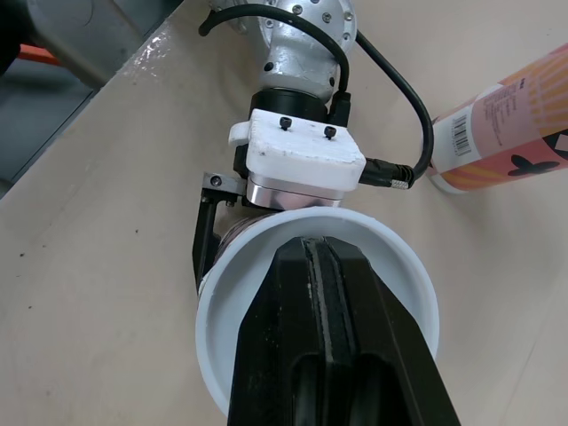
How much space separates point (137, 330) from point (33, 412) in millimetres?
66

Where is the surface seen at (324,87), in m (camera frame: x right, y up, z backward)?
(0.020, 0.068, -0.186)

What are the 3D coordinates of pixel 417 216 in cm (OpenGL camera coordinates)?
(10.0, -0.2, -26.6)

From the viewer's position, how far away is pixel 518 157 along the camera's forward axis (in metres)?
0.208

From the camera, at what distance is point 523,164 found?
0.687ft

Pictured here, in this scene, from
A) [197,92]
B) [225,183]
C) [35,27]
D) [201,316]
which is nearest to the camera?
[201,316]

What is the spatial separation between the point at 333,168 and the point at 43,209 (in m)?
0.180

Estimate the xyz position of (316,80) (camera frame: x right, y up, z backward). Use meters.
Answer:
(0.015, 0.071, -0.183)

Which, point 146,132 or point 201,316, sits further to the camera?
point 146,132

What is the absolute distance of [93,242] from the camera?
0.207m

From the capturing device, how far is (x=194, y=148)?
0.230m

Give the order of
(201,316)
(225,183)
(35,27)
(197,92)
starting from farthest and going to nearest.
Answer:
(35,27) → (197,92) → (225,183) → (201,316)

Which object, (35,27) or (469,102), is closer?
(469,102)

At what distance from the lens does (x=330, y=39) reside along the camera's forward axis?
178mm

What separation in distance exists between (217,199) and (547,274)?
0.946 ft

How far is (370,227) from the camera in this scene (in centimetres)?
10.7

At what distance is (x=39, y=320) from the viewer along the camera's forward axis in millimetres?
195

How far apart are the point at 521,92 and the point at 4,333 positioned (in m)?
0.322

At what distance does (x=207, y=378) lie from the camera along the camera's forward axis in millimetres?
90

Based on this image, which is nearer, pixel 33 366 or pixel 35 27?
pixel 33 366

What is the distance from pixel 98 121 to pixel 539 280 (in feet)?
1.179

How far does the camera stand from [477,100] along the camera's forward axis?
231 mm

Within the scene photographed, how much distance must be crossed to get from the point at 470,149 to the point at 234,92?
16.7 centimetres
